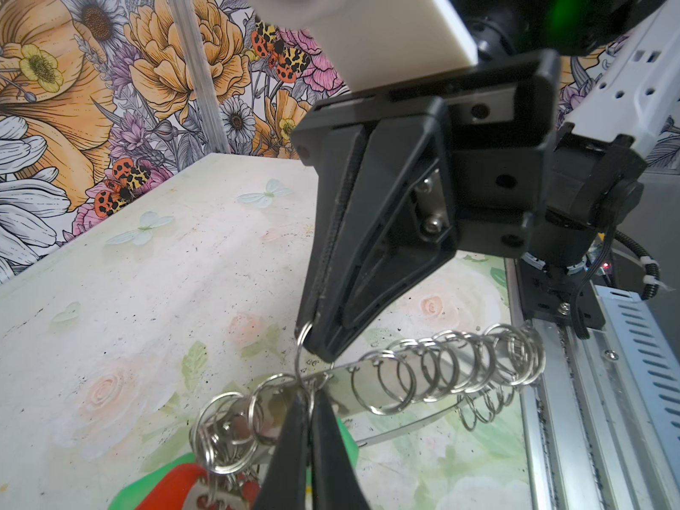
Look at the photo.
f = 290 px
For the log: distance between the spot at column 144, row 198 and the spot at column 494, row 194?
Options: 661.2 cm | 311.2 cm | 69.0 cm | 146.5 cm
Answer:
69.0 cm
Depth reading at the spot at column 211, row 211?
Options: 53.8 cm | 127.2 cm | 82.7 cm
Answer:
53.8 cm
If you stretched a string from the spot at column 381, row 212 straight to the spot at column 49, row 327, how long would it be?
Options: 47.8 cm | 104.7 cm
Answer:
47.8 cm
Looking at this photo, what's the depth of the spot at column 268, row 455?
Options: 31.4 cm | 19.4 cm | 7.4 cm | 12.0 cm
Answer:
12.0 cm
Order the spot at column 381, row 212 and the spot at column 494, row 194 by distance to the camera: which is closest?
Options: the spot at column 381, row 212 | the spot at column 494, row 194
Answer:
the spot at column 381, row 212
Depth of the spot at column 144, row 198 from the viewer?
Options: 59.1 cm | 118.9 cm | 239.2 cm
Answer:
59.1 cm
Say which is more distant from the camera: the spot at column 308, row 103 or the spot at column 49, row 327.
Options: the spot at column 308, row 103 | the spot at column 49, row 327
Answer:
the spot at column 308, row 103
